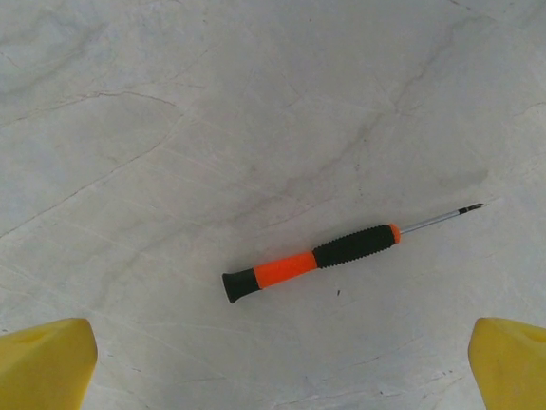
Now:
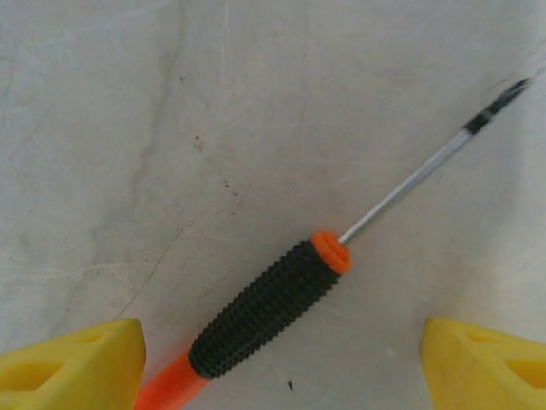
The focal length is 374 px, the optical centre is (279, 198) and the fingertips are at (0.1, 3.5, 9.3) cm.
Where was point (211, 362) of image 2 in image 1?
[321, 259]
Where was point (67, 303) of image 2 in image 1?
[255, 206]
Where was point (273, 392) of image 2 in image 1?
[329, 292]
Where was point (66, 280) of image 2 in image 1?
[262, 195]
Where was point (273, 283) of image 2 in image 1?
[366, 235]
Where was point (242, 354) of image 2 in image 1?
[335, 261]
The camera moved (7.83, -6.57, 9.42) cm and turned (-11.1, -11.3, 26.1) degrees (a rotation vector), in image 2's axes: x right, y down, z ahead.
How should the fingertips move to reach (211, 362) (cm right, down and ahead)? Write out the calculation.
Match in image 1: (321, 259)
Lens distortion: small
With the camera's turn undone = (321, 259) rotated by (11.1, 11.3, -26.1) degrees = (403, 147)
Disparity in y = 147 - 362 = -215 px
Pixels from centre = 147 - 198 = -51 px
Depth = (focal length × move down - pixels from centre × move ahead) / disparity = (374 × (-6.57) - (-51) × 9.42) / (-215) = (-2457.18 - (-480.42)) / (-215) = -1976.76 / (-215) = 9.2 cm
Right of the camera = (x - centre x) × depth / focal length = (211 - 279) × 9.2 / 374 = -1.7 cm
Down from the camera = (y - centre y) × depth / focal length = (362 - 198) × 9.2 / 374 = 4.0 cm
From the fingertips = (right, down, depth) - fingertips = (-1.7, 4.0, 9.2) - (0.1, 3.5, 9.3) = (-1.8, 0.5, -0.1) cm
Between the fingers? yes
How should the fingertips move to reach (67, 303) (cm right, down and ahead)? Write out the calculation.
Match in image 1: (255, 206)
Lens distortion: small
With the camera's turn undone = (255, 206) rotated by (11.1, 11.3, -26.1) degrees = (316, 128)
Disparity in x = 316 - 67 = 249 px
Pixels from centre = 316 - 279 = 37 px
Depth = (focal length × move right - pixels from centre × move ahead) / disparity = (374 × 7.83 - 37 × 9.42) / 249 = (2928.42 - 348.54) / 249 = 2579.88 / 249 = 10.4 cm
Right of the camera = (x - centre x) × depth / focal length = (67 - 279) × 10.4 / 374 = -5.9 cm
Down from the camera = (y - centre y) × depth / focal length = (303 - 198) × 10.4 / 374 = 2.9 cm
From the fingertips = (right, down, depth) - fingertips = (-5.9, 2.9, 10.4) - (0.1, 3.5, 9.3) = (-6.0, -0.6, 1.1) cm
Between the fingers? no
